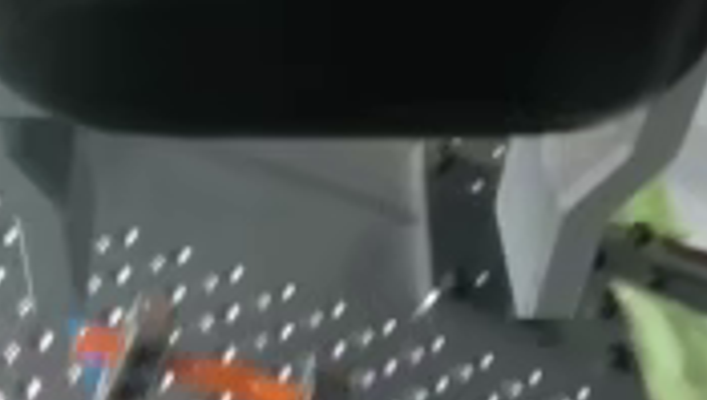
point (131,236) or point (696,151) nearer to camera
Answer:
point (131,236)
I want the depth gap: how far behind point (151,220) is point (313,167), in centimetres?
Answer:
6.8 centimetres
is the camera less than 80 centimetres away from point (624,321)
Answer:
yes
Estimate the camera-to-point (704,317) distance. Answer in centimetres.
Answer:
54.8 centimetres
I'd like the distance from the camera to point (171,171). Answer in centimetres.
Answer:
45.7 centimetres
